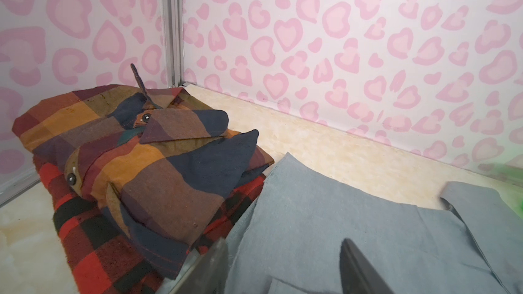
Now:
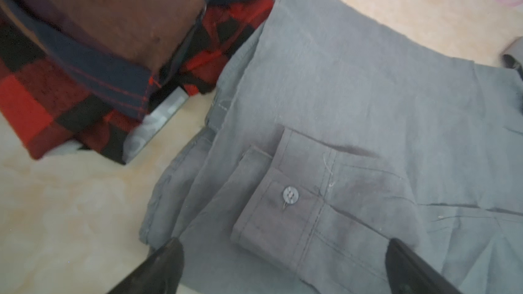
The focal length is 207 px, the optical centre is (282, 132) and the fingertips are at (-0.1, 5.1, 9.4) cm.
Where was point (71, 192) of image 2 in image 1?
out of view
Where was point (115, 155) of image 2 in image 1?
out of view
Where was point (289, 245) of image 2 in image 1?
out of view
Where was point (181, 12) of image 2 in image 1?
[210, 208]
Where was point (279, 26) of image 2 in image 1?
[267, 197]
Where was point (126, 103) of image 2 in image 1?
[169, 269]
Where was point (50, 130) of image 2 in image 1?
[106, 293]
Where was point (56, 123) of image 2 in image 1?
[113, 287]
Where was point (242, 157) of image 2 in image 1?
out of view
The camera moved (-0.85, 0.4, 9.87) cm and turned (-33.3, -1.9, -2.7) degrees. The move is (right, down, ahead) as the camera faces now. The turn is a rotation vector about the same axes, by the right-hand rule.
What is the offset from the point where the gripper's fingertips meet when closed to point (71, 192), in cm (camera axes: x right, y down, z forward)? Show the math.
Match in image 1: out of view, so can't triangulate
Depth ≈ 14.7 cm
Right of the camera ≈ -15.0 cm
Down from the camera ≈ 4.0 cm
Offset = (right, down, depth) - fingertips = (-15.0, 4.0, 14.7) - (-0.1, 5.1, 9.4) = (-14.9, -1.1, 5.3) cm
Between the fingers? no
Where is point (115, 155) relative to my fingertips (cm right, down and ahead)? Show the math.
Match in image 1: out of view, so can't triangulate
Depth ≈ 15.0 cm
Right of the camera ≈ -12.1 cm
Down from the camera ≈ 1.5 cm
Offset = (right, down, depth) - fingertips = (-12.1, 1.5, 15.0) - (-0.1, 5.1, 9.4) = (-12.0, -3.6, 5.6) cm
Between the fingers? no
